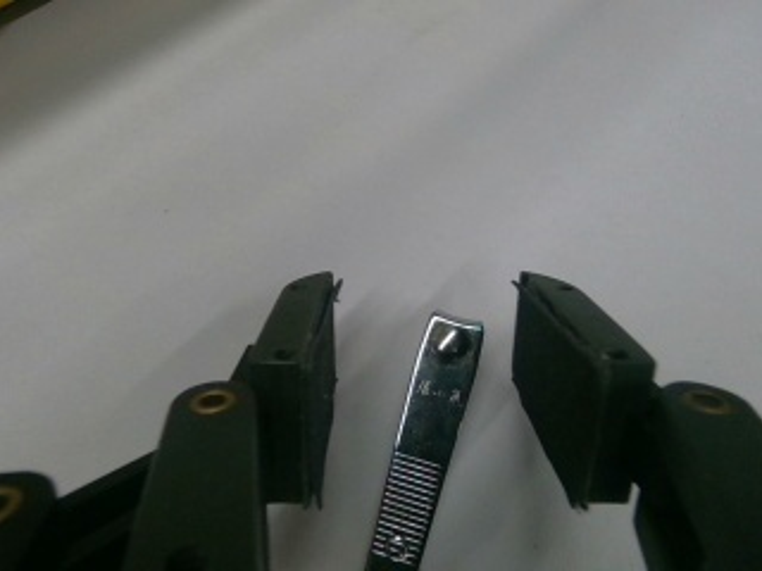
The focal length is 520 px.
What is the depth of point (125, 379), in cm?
11.3
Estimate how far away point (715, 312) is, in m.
0.124
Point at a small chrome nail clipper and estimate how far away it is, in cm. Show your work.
Pixel: (432, 441)
Edge pixels: (395, 439), (451, 453)
Size in the image = sqrt((451 - 395)**2 + (453 - 439)**2) = 58 px
Physical size ~ 1.1 cm
Distance = focal length * physical size / size in the image = 520 * 1.1 / 58 = 9.9 cm
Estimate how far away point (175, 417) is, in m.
0.065
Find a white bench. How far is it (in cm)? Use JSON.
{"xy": [603, 143], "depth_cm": 14.5}
